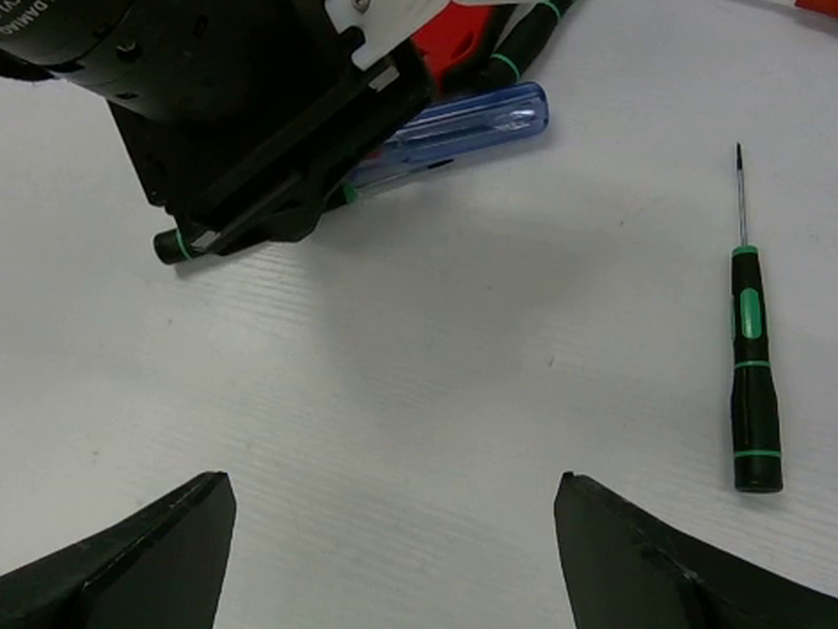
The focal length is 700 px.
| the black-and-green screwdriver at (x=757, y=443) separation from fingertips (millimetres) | 172 |
